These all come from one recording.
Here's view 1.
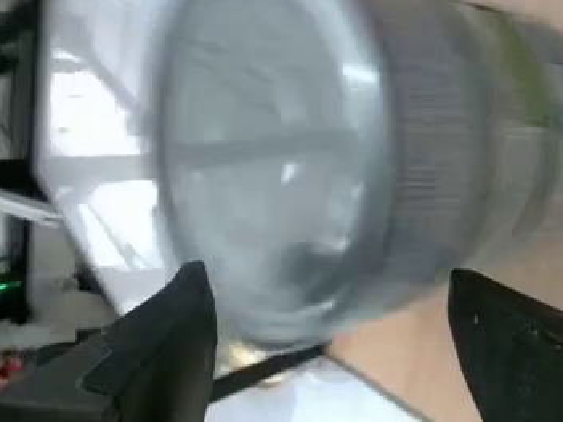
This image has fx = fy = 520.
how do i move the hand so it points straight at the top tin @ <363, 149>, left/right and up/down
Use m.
0.002 right / 0.033 up

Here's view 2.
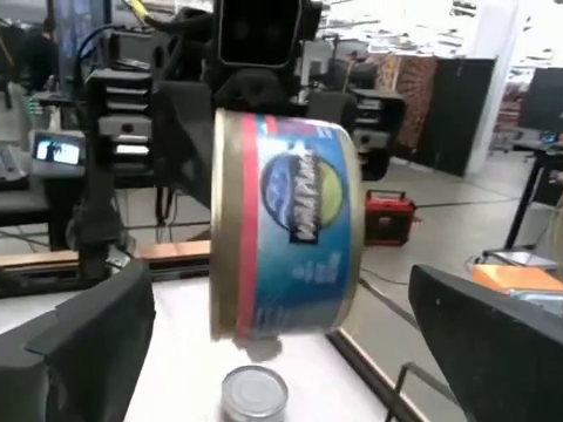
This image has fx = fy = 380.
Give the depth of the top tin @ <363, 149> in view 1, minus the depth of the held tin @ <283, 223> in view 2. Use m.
-0.027

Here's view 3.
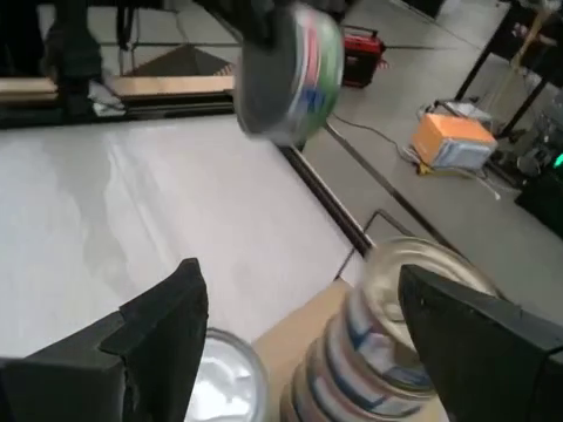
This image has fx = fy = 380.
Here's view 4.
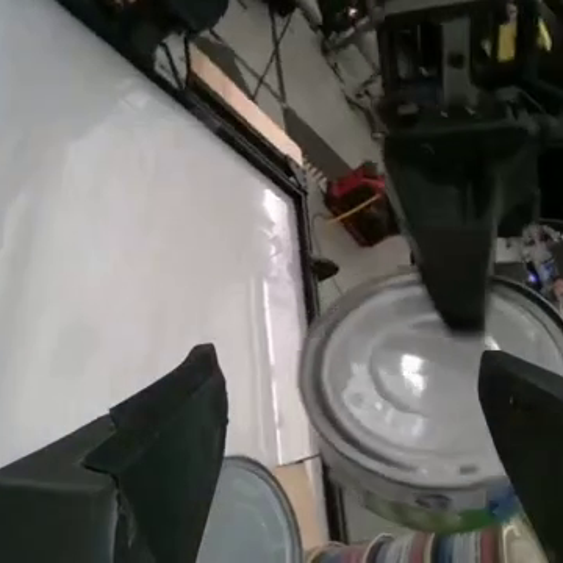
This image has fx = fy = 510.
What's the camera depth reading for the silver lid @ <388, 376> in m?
0.157

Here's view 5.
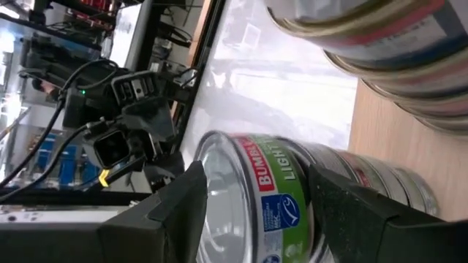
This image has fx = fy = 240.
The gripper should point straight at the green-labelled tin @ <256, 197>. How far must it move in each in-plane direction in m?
0.003 left / 0.000 down

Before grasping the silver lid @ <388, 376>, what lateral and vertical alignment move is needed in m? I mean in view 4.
0.012 right / 0.026 down

